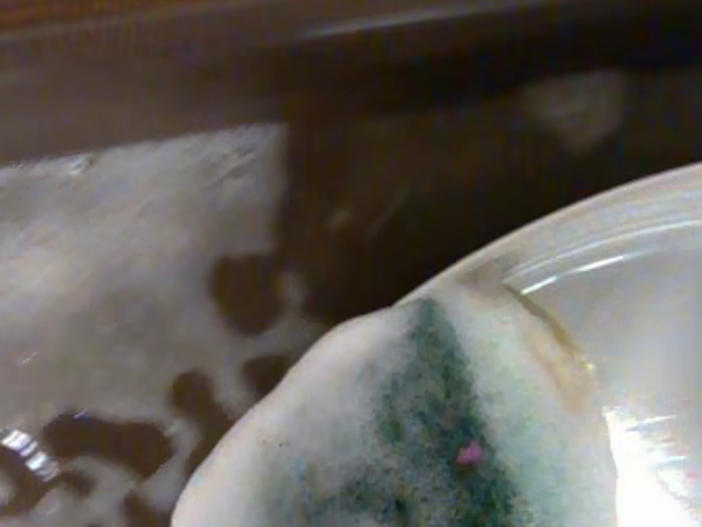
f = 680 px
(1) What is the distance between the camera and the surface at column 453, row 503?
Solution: 83 millimetres.
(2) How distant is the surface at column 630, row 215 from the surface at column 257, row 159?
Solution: 53 millimetres.
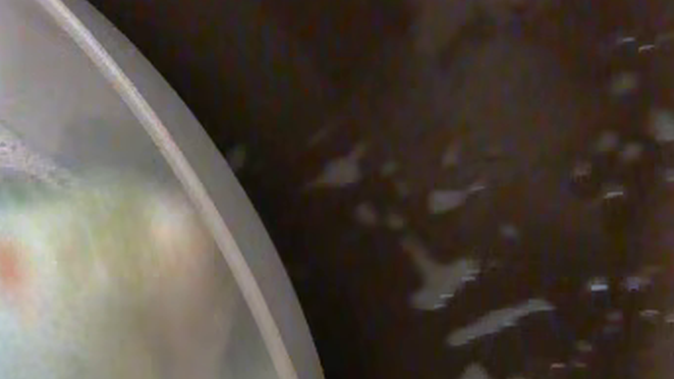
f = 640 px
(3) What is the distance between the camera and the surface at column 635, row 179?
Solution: 70 millimetres.
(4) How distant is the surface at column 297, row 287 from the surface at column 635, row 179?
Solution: 46 millimetres.
